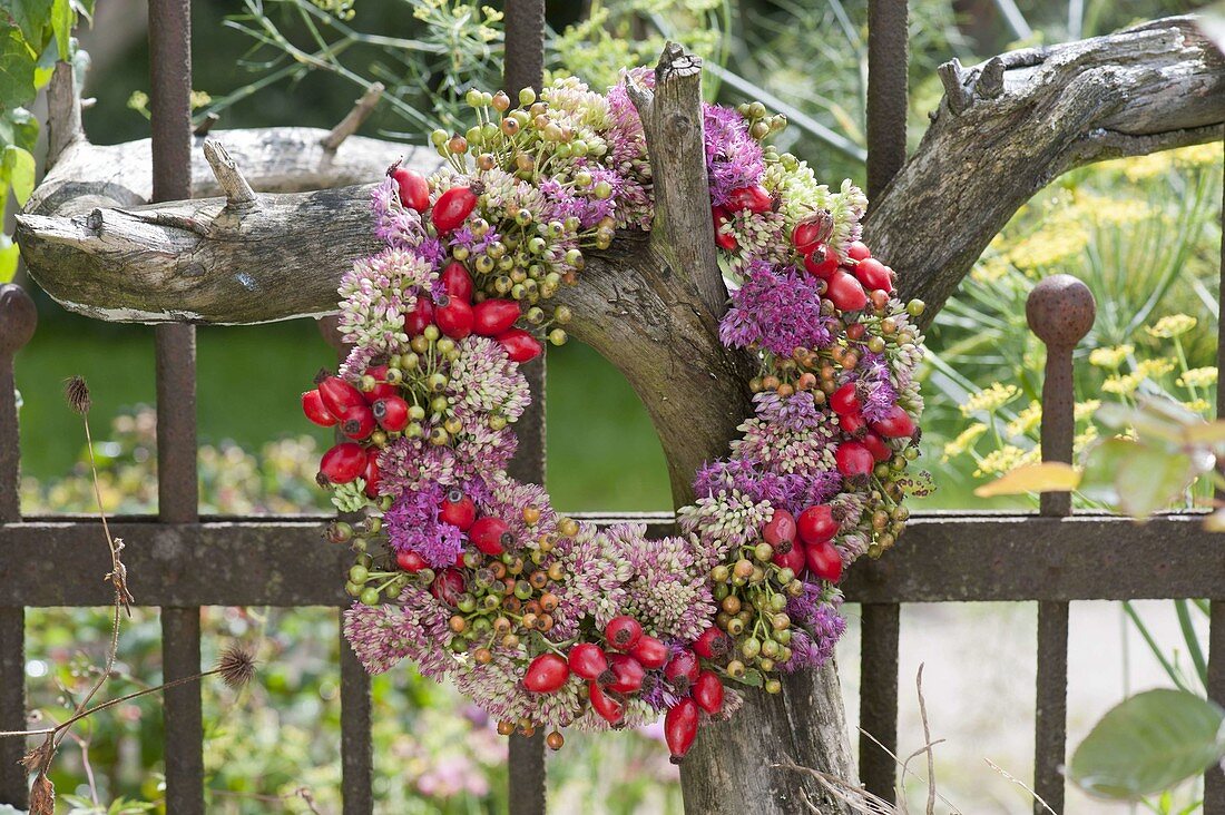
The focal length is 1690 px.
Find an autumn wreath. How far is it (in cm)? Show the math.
Pixel: (469, 389)
Edge pixels: (591, 727), (636, 70)
Size in the image = sqrt((636 - 591)^2 + (727 - 70)^2) = 659 px
True size ≈ 30.0 cm
Depth = focal length * true size / size in the image = 1690 * 30.0 / 659 = 76.9 cm
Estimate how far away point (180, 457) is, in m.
0.904
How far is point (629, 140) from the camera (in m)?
0.787
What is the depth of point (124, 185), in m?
0.887
